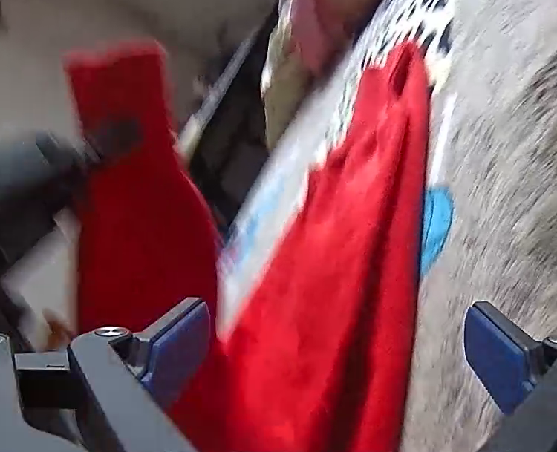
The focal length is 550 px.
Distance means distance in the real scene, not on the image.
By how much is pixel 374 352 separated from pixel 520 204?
0.09 m

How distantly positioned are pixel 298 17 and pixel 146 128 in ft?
2.47

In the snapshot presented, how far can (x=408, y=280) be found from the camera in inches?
9.49

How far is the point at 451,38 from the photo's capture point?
1.195 feet

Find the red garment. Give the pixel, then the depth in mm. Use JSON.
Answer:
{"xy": [338, 309], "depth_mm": 258}

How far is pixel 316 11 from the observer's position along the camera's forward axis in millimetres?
904

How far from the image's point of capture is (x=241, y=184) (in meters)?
2.37

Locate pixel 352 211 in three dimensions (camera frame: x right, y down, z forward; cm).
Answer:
(4.0, -0.8, 30.2)

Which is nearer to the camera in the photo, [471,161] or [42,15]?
[471,161]

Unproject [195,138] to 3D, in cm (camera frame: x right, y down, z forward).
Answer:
(-24.3, -25.1, 158.8)

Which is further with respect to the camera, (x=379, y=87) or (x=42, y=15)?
(x=42, y=15)

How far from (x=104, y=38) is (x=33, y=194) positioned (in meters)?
2.43

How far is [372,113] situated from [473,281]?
21.2 centimetres

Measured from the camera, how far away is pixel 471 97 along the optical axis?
11.19 inches

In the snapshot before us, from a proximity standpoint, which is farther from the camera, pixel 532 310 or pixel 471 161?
pixel 471 161

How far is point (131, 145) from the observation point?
0.25 meters

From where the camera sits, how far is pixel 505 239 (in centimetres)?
18.8

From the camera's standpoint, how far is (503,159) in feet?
0.71
